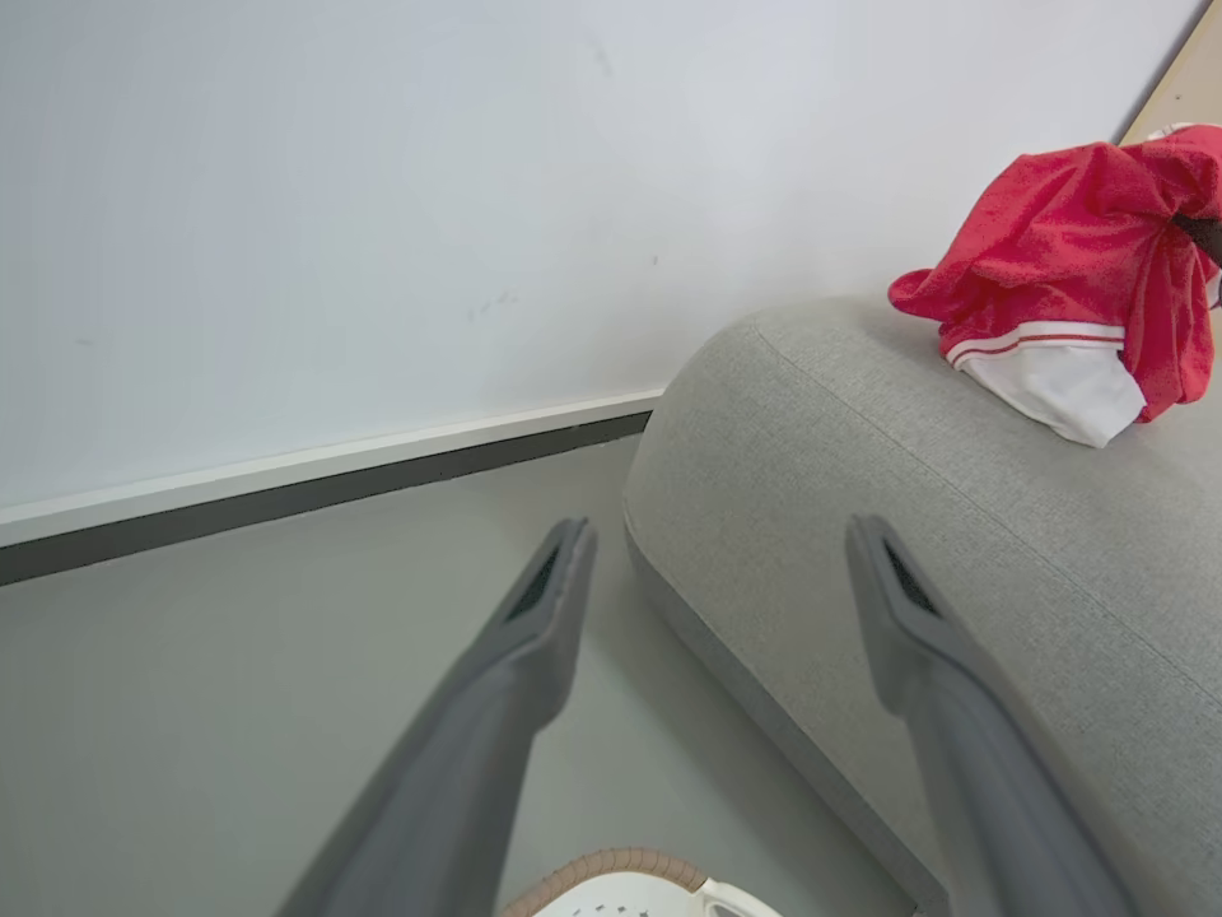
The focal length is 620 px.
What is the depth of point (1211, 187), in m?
0.35
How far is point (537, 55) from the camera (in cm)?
46.8
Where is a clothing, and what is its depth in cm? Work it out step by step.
Location: (1073, 268)
Edge pixels: (1011, 164), (1211, 362)
Span in the image = √((1211 − 1011)² + (362 − 164)²) = 281 px
True span ≈ 19.7 cm
Depth = focal length × true span / span in the image = 620 × 19.7 / 281 = 43.5 cm
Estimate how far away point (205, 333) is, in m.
0.43
